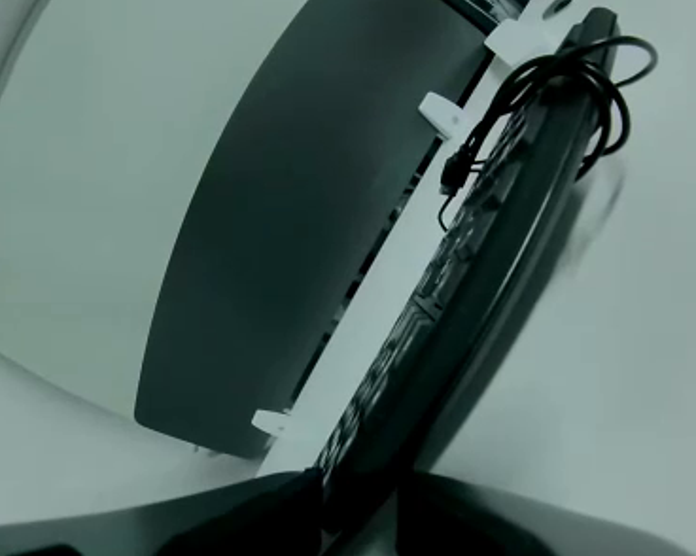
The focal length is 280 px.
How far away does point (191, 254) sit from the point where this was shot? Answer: 322 millimeters
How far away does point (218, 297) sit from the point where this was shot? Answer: 340 millimeters
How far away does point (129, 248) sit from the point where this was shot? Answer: 458 millimeters
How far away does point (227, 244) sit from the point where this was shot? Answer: 328 millimeters
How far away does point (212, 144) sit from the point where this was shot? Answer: 453 millimeters
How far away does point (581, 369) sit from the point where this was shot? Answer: 74 millimeters
